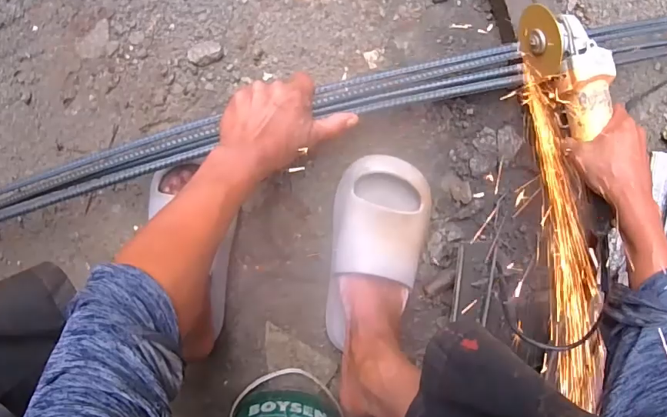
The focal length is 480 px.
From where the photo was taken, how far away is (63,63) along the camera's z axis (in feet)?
1.79

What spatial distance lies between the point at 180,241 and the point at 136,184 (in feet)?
0.98

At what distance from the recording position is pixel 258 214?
616mm

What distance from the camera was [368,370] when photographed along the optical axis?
506 millimetres

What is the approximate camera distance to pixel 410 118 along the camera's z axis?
1.916 feet

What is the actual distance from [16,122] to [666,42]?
1.00 metres

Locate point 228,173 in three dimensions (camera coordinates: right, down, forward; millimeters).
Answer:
(-99, -32, 438)

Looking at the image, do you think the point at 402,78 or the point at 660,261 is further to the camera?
the point at 402,78

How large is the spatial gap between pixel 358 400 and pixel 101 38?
556mm

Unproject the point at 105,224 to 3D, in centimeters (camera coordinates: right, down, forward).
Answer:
(-32.1, 2.7, 61.1)

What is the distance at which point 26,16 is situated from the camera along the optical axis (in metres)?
0.51

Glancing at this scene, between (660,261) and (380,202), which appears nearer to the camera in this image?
(660,261)

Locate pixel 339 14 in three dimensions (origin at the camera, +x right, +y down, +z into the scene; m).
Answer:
(0.005, -0.239, 0.551)

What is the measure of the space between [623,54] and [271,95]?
53.1 cm

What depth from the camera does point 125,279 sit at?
0.991 feet

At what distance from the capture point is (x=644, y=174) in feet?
1.39

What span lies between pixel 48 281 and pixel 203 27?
35.8 centimetres

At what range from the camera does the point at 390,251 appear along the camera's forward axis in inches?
22.95

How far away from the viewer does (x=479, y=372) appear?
332 mm

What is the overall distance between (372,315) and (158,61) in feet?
1.36
